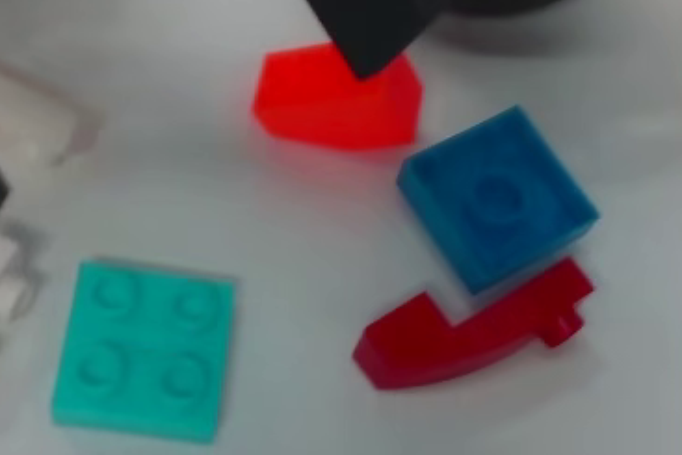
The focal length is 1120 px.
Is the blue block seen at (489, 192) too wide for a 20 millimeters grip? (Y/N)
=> Y
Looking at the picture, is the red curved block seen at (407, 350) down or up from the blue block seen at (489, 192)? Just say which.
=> down
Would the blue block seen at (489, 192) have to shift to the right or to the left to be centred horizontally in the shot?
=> left
